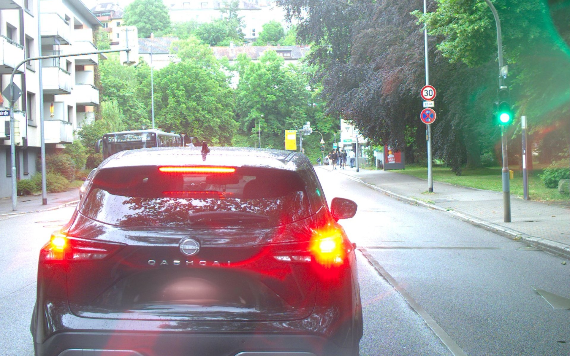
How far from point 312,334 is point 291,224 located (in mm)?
567

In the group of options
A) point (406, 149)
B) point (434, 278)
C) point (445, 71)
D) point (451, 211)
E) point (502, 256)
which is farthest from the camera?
point (406, 149)

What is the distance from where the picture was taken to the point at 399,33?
160ft

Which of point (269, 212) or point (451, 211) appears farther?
point (451, 211)

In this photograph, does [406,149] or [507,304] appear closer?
[507,304]

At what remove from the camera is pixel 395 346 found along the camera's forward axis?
27.8 ft

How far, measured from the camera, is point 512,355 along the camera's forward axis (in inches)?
322

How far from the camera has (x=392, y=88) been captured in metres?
51.1

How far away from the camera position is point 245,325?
5133 mm

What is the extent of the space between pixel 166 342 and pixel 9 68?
127ft

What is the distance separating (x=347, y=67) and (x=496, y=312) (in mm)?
47652

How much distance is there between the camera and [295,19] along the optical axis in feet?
211

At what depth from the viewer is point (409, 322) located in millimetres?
9749

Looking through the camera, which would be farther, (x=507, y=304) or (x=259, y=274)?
(x=507, y=304)

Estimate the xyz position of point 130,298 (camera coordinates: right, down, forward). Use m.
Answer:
(-0.77, 0.62, 5.12)

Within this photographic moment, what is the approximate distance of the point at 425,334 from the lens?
9.12 meters

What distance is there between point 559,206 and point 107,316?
2439 centimetres

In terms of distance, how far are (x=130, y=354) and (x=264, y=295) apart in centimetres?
75

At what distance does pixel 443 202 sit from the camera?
32.7m

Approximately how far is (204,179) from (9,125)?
35390 mm

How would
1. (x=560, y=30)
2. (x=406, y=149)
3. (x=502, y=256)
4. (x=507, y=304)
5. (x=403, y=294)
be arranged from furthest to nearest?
(x=406, y=149)
(x=560, y=30)
(x=502, y=256)
(x=403, y=294)
(x=507, y=304)

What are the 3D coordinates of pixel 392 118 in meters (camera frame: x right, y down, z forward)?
(6.80, -3.49, 63.53)

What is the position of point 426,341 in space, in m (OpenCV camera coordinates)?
(1.24, 1.43, 8.75)
